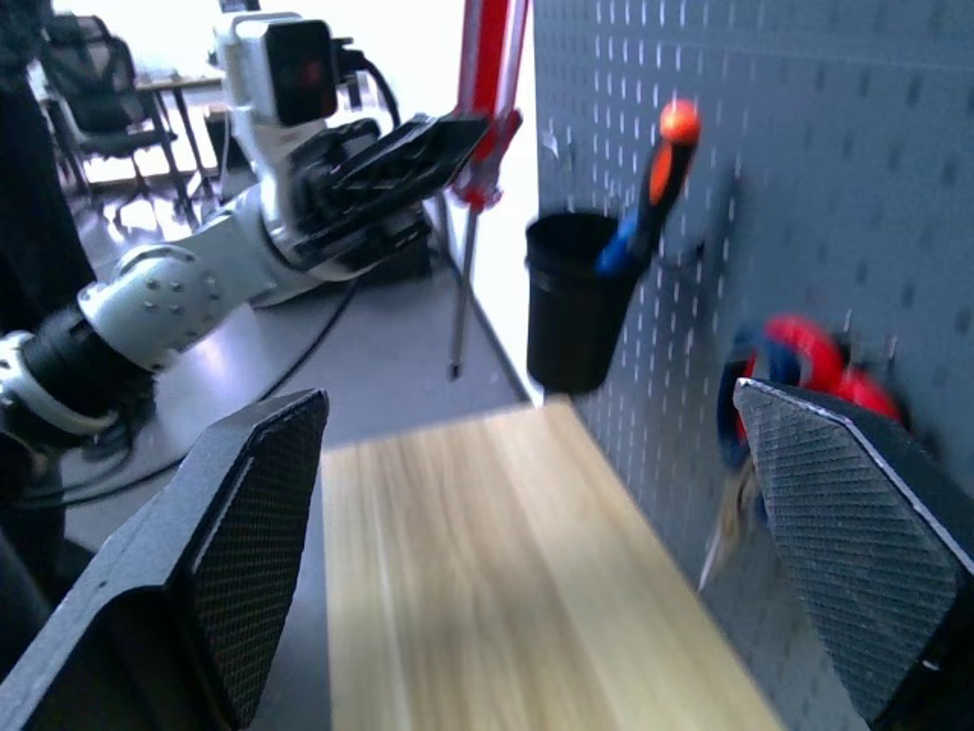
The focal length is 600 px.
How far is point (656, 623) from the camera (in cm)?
44.0
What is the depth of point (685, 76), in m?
0.352
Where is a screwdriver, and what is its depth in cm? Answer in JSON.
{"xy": [630, 250], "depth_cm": 35.5}
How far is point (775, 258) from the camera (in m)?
0.311
